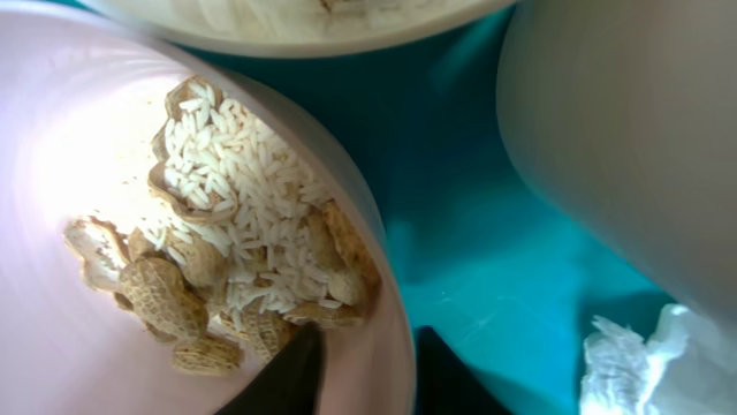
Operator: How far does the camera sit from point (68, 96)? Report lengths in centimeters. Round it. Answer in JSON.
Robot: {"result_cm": 9}
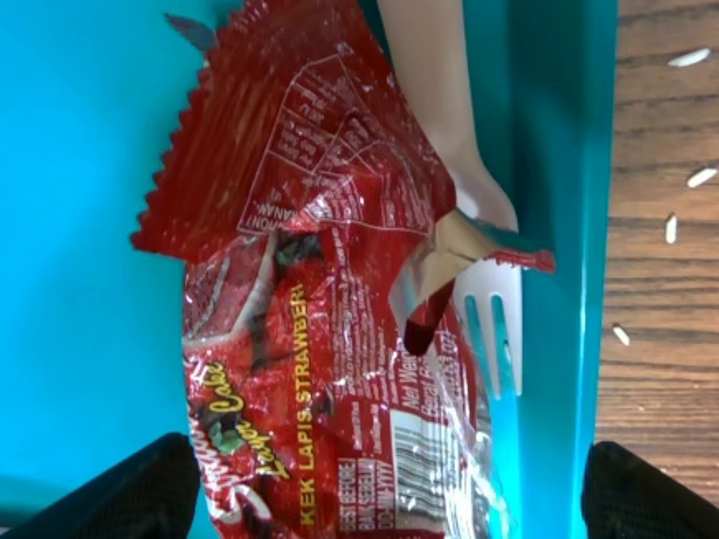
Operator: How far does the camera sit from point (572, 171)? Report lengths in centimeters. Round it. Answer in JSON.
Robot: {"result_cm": 10}
